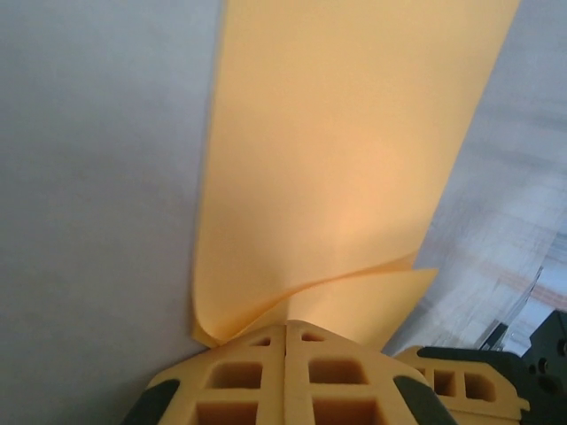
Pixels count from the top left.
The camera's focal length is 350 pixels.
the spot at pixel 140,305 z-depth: 6.0 cm
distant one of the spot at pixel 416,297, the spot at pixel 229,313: the spot at pixel 416,297
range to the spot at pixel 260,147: 6.7 cm
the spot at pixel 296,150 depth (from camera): 7.4 cm
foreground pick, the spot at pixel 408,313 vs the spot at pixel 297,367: the spot at pixel 297,367
